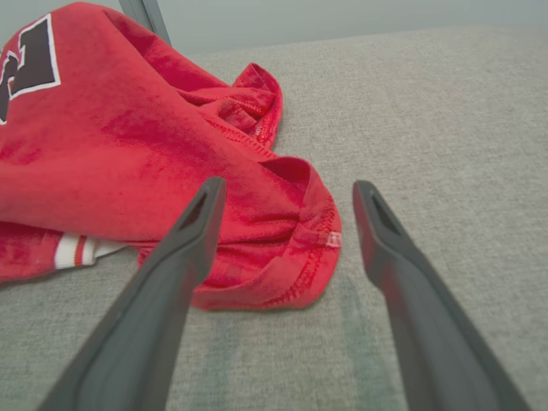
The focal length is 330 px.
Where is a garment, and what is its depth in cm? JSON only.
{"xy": [76, 146], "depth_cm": 15.9}
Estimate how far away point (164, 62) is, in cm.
19.1
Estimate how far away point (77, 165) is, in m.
0.148
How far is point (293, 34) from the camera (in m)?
0.610
